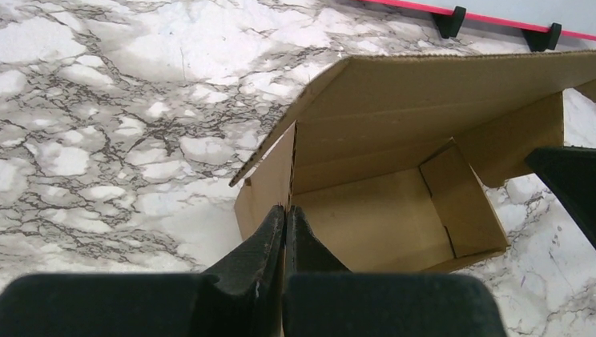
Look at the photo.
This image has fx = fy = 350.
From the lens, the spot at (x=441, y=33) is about 38.8 centimetres away.
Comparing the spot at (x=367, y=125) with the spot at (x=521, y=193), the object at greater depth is the spot at (x=521, y=193).
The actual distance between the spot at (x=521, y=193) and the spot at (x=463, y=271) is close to 12.1 centimetres.
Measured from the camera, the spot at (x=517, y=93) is 18.1 centimetres away.
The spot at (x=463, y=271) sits 29.7 centimetres from the camera.
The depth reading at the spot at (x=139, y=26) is 28.5 centimetres.
